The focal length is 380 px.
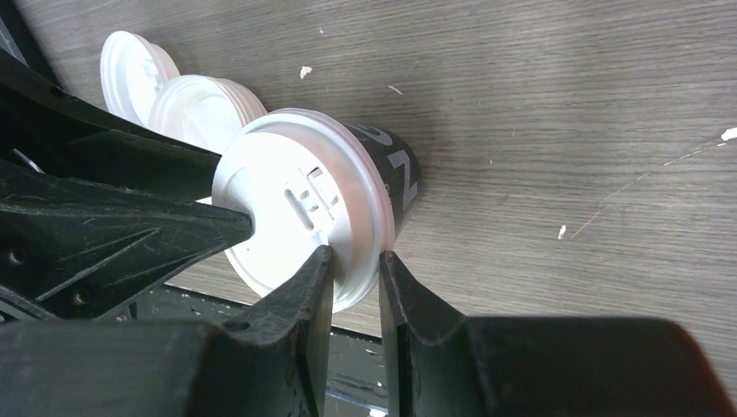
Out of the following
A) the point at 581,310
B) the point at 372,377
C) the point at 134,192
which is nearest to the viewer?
the point at 134,192

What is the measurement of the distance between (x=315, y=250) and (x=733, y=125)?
187 millimetres

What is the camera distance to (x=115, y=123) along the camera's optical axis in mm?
160

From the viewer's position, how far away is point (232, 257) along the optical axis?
0.174 m

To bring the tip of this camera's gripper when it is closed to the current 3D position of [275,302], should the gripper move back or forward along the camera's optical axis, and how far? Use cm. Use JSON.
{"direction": "back", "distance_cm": 5.9}

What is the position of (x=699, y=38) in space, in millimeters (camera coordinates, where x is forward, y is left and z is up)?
(159, -143, 75)

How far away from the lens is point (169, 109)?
26.0 centimetres

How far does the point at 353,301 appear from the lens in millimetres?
156

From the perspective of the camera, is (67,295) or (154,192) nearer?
(67,295)

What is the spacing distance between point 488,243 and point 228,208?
148 mm

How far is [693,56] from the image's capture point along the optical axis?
16.1cm

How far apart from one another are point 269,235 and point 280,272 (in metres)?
0.017

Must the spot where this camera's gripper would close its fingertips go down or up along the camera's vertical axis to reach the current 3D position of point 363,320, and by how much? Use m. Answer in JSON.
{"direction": "down", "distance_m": 0.063}

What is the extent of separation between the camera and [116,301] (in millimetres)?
154

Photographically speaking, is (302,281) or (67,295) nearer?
(302,281)

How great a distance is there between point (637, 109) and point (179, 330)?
21.1 centimetres

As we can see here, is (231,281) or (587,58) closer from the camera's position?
(587,58)

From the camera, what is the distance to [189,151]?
0.567 feet

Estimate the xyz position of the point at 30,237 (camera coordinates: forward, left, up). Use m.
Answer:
(0.131, 0.117, -0.009)

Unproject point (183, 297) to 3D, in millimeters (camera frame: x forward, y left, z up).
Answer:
(379, 182, -85)

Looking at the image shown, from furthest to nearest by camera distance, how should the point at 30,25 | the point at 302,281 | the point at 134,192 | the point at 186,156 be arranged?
the point at 30,25 → the point at 186,156 → the point at 134,192 → the point at 302,281

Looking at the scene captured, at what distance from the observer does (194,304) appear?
37.4 cm

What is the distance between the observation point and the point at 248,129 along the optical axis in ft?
0.514

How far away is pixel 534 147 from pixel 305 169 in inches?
5.01

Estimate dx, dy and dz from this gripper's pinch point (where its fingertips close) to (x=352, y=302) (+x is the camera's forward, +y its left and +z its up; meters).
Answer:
(0.006, 0.002, -0.019)

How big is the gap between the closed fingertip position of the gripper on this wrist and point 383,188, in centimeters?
3.0

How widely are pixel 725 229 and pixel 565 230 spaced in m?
0.066
